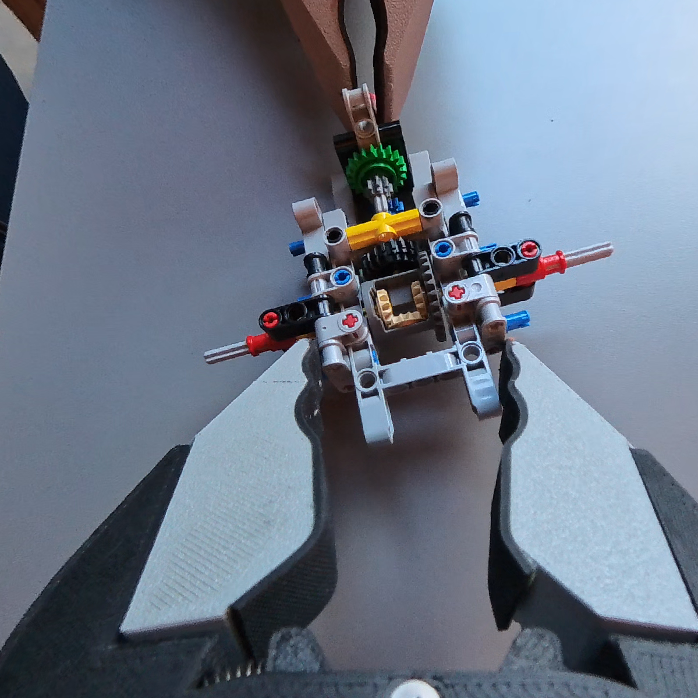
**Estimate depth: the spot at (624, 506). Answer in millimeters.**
71 millimeters

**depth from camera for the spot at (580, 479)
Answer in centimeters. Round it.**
8 centimeters

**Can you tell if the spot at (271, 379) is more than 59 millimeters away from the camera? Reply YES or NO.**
YES

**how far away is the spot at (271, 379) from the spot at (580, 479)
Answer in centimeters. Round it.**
7 centimeters

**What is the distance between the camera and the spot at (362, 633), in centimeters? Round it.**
15 centimeters

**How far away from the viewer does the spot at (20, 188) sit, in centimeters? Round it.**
24 centimeters

